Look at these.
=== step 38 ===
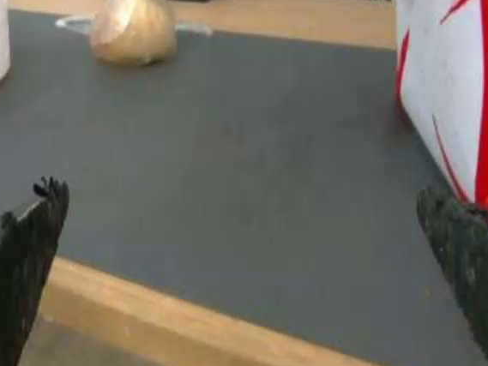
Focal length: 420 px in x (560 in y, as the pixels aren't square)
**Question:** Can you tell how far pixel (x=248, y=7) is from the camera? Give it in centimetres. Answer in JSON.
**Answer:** {"answer_cm": 67.0}

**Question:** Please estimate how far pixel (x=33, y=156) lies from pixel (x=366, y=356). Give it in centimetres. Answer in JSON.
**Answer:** {"answer_cm": 26.1}

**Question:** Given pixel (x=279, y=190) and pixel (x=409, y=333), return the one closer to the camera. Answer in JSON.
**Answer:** {"answer": "pixel (x=409, y=333)"}

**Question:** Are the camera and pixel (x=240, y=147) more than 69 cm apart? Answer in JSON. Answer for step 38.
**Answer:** {"answer": false}

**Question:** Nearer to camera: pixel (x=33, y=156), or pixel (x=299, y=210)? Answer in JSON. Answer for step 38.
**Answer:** {"answer": "pixel (x=299, y=210)"}

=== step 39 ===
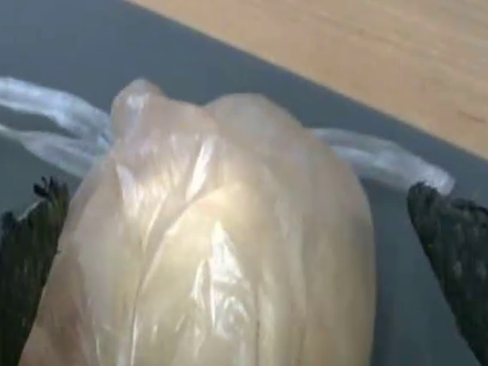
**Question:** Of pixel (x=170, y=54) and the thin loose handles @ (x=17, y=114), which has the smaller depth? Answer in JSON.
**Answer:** {"answer": "thin loose handles @ (x=17, y=114)"}

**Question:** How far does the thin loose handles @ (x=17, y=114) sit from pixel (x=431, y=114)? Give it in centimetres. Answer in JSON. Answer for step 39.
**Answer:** {"answer_cm": 17.4}

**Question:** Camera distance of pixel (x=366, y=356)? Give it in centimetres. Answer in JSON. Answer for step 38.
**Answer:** {"answer_cm": 19.5}

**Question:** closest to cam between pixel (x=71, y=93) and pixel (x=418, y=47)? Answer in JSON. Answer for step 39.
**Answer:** {"answer": "pixel (x=71, y=93)"}

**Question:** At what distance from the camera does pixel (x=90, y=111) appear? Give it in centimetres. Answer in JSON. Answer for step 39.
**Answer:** {"answer_cm": 16.3}

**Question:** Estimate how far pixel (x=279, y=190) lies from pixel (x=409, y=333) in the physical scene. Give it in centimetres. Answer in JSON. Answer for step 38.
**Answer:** {"answer_cm": 11.1}

